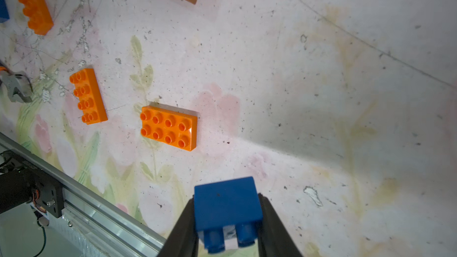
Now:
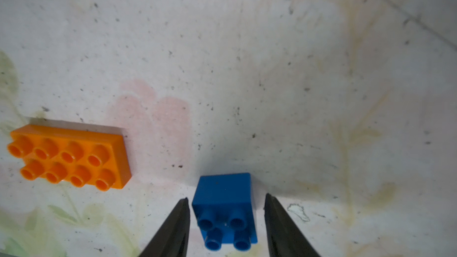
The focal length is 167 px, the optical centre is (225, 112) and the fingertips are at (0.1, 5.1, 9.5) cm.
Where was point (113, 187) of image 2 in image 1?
[186, 149]
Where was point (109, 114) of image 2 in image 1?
[193, 102]
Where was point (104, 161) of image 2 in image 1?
[187, 128]
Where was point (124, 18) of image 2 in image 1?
[213, 51]
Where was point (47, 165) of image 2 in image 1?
[154, 128]
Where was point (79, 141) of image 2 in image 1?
[174, 115]
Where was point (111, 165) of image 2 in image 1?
[188, 133]
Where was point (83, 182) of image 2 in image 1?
[171, 141]
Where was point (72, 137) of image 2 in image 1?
[171, 113]
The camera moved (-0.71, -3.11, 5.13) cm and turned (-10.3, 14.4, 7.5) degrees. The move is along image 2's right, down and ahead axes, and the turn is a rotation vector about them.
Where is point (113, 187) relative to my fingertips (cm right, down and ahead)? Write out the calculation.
Match in image 1: (186, 149)
Lens distortion: small
With the camera's turn undone = (186, 149) rotated by (10.3, -14.4, -7.5) degrees = (143, 128)
Disparity in y = 128 - 187 = -59 px
Pixels from centre = 128 - 112 = 16 px
Depth = (focal length * move down - pixels from centre * move ahead) / disparity = (167 * (-3.11) - 16 * 5.13) / (-59) = (-519.37 - 82.08) / (-59) = -601.45 / (-59) = 10.2 cm
Right of the camera ≈ -6.9 cm
Down from the camera ≈ 4.3 cm
From the fingertips = (right, down, depth) - fingertips = (-6.9, 4.3, 10.2) - (0.1, 5.1, 9.5) = (-7.0, -0.8, 0.7) cm
Between the fingers? no
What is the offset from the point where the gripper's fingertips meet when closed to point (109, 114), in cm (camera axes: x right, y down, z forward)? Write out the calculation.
Match in image 1: (193, 102)
Lens distortion: small
With the camera's turn undone = (193, 102) rotated by (10.3, -14.4, -7.5) degrees = (141, 77)
Disparity in y = 77 - 114 = -37 px
Pixels from centre = 77 - 112 = -35 px
Depth = (focal length * move down - pixels from centre * move ahead) / disparity = (167 * (-3.11) - (-35) * 5.13) / (-37) = (-519.37 - (-179.55)) / (-37) = -339.82 / (-37) = 9.2 cm
Right of the camera = (x - centre x) * depth / focal length = (109 - 225) * 9.2 / 167 = -6.4 cm
Down from the camera = (y - centre y) * depth / focal length = (114 - 112) * 9.2 / 167 = 0.1 cm
From the fingertips = (right, down, depth) - fingertips = (-6.4, 0.1, 9.2) - (0.1, 5.1, 9.5) = (-6.5, -5.0, -0.3) cm
Between the fingers? no
